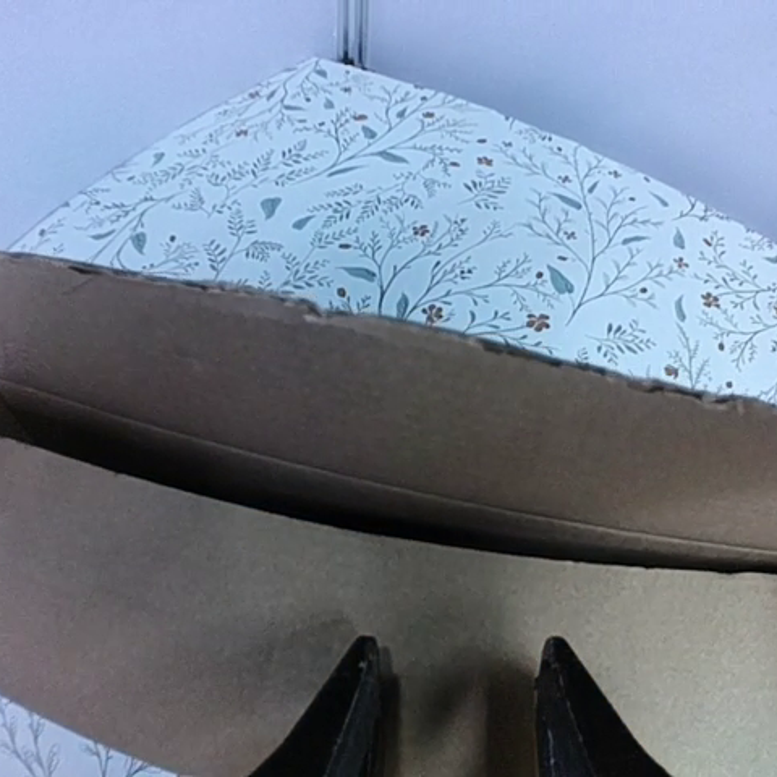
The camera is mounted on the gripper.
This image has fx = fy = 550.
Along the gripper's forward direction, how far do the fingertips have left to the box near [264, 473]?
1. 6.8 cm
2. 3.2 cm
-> 2. 3.2 cm
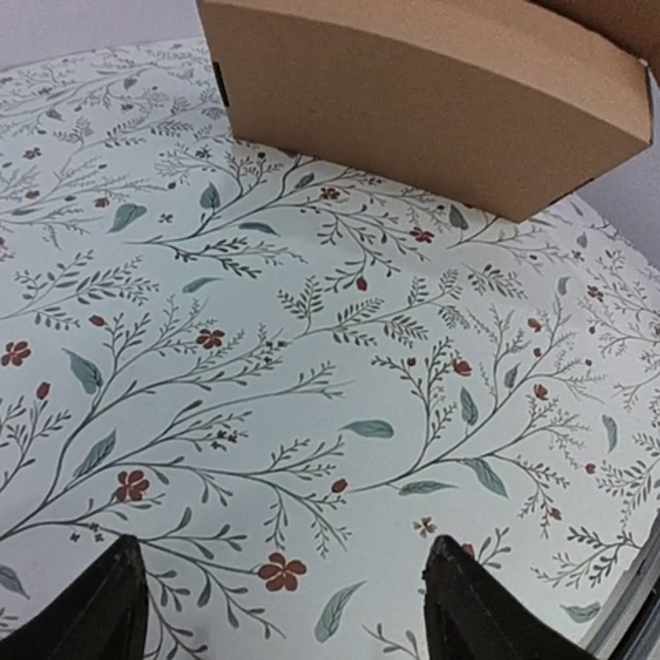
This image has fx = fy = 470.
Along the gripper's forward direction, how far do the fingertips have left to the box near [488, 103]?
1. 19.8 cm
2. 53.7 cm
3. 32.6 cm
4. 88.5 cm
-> 1. 19.8 cm
